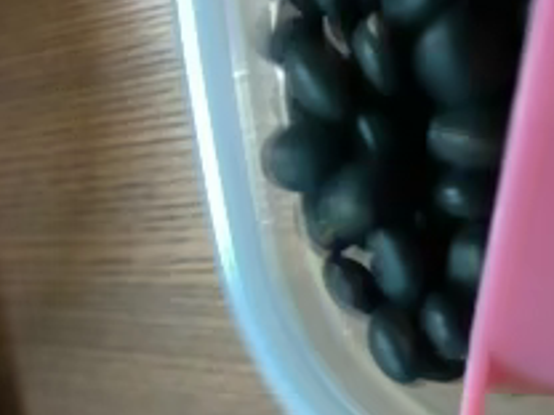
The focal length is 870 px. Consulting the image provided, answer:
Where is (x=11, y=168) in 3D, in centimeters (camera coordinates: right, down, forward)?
(-7.1, -1.0, 26.3)

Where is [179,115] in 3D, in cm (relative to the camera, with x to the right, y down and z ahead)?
(-2.2, -2.2, 21.8)

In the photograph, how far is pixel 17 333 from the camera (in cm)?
27.2

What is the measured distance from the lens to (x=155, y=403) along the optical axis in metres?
0.237

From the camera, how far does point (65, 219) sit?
0.824ft

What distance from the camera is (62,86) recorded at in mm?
245

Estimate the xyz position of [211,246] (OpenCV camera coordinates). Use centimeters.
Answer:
(-1.5, 1.0, 21.7)

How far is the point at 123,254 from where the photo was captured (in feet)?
0.779

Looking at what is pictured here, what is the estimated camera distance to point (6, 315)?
274mm

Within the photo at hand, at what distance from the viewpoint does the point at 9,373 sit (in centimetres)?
27.7

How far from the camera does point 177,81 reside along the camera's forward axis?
0.714ft

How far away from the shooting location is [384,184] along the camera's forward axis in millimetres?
120
